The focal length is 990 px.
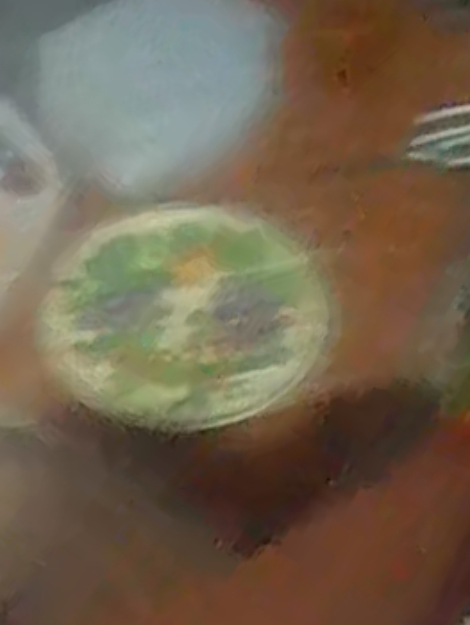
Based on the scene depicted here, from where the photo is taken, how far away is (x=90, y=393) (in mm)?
716

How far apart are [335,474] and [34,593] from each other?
200 millimetres

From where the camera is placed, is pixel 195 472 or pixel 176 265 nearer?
pixel 195 472

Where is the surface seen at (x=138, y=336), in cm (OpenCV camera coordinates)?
(-7.3, 1.8, 76.7)

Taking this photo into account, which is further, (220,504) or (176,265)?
(176,265)

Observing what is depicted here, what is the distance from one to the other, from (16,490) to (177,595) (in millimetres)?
126

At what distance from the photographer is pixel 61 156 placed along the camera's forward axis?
809 millimetres

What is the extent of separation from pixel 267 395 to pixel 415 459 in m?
0.131

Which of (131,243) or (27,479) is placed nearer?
(27,479)

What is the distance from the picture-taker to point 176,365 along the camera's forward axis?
2.451 ft

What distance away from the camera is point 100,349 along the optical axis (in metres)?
0.742

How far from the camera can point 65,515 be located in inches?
26.08

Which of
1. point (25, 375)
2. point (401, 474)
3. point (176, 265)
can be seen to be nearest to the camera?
point (401, 474)

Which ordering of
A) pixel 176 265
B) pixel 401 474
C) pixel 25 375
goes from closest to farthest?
pixel 401 474 → pixel 25 375 → pixel 176 265

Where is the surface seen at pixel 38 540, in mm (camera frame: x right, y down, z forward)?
(-123, 143, 650)

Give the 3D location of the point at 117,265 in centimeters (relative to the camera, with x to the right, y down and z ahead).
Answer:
(-9.3, -3.8, 79.6)

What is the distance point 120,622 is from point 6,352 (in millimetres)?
205

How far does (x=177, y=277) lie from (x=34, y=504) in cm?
21.5

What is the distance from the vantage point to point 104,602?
63.2 centimetres

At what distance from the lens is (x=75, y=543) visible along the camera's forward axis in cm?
65.1

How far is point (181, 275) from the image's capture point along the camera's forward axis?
0.791 meters

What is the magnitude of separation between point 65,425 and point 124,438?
0.136 feet

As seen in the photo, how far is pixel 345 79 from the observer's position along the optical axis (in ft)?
3.022
